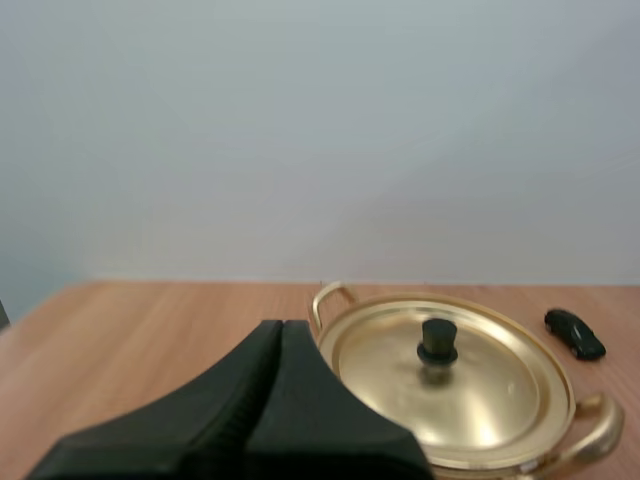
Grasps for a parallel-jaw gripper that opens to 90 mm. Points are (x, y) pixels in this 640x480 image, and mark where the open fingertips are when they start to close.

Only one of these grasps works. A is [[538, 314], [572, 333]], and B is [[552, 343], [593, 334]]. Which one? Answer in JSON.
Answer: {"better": "B", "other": "finger_hits_object"}

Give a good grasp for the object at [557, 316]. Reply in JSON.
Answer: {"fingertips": [[539, 333], [601, 339]]}

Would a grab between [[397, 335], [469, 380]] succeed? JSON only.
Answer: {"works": true}

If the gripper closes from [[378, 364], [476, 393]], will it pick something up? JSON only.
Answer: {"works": false, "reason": "misses"}

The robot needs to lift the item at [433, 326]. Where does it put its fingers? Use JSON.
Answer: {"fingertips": [[399, 351], [474, 365]]}

